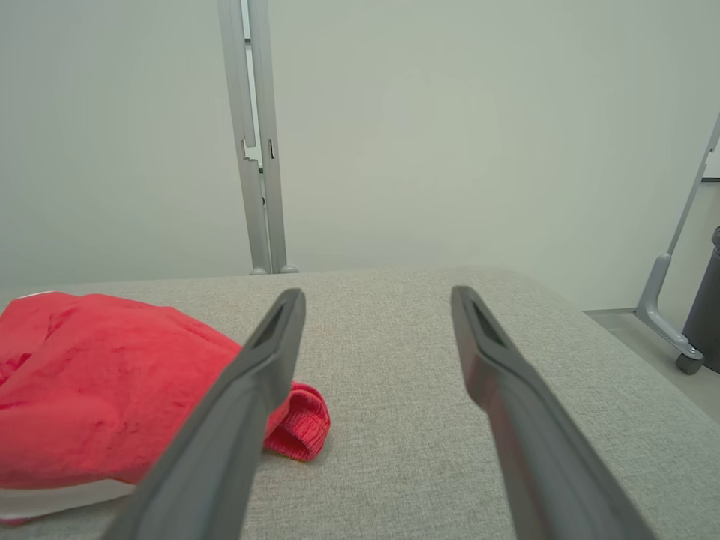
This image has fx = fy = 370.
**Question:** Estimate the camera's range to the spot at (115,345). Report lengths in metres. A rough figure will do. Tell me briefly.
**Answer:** It's 0.22 m away.

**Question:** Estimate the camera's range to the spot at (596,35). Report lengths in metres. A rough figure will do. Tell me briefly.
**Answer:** It's 0.68 m away.

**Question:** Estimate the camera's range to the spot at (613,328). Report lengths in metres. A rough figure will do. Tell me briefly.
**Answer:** It's 1.01 m away.

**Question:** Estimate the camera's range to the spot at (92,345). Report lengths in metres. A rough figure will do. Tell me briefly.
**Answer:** It's 0.22 m away.

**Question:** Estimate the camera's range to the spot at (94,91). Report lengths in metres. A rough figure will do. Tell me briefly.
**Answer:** It's 0.61 m away.

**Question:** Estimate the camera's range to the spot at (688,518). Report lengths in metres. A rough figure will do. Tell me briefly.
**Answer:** It's 0.21 m away.

